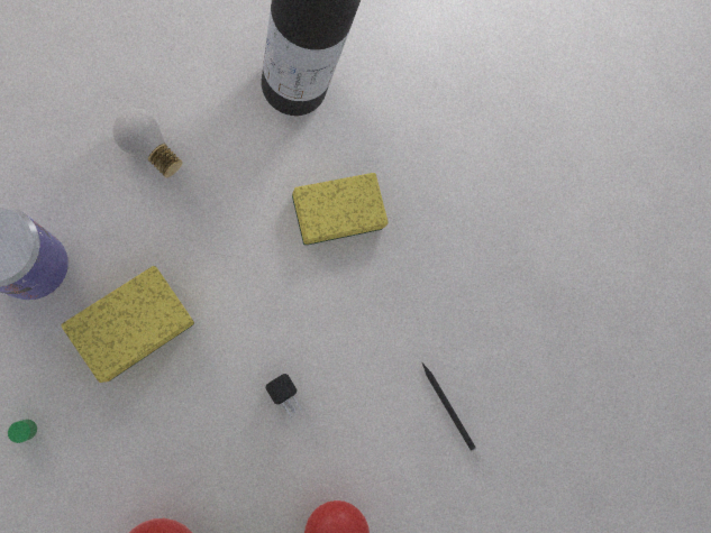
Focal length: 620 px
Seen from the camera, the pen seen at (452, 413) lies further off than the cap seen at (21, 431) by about eleven centimetres.
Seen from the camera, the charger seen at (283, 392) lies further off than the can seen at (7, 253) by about eleven centimetres.
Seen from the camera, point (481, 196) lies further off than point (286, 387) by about eleven centimetres.
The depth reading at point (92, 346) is fifty-eight centimetres.
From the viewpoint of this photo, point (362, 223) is sixty-seven centimetres away.
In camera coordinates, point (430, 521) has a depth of sixty-six centimetres.
